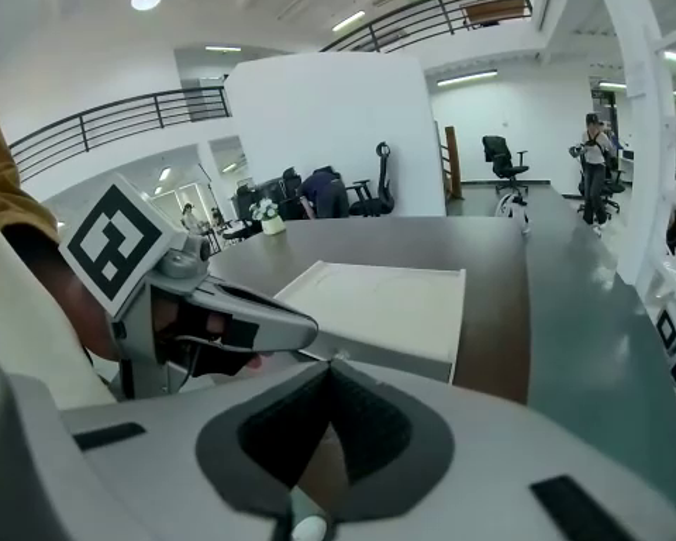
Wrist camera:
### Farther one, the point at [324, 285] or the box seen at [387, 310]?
the point at [324, 285]

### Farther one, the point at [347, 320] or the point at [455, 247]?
the point at [455, 247]

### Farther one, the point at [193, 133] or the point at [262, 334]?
the point at [193, 133]

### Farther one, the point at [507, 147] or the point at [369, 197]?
the point at [507, 147]

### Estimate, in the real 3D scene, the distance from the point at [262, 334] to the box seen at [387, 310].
14.8cm

